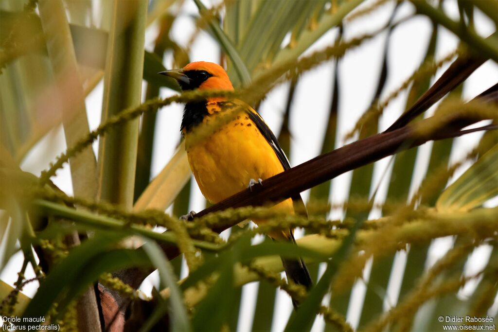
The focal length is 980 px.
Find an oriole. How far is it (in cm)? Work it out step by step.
Position in the image: (231, 148)
Endpoints: (187, 65), (307, 286)
Size in pixels = sqrt((307 - 187)^2 + (286 - 65)^2) = 251 px
Real size: about 19.0 cm
Distance = focal length * real size / size in pixels = 980 * 19.0 / 251 = 74.2 cm
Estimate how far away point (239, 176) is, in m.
0.736
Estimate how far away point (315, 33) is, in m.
0.647
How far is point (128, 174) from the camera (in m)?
0.559
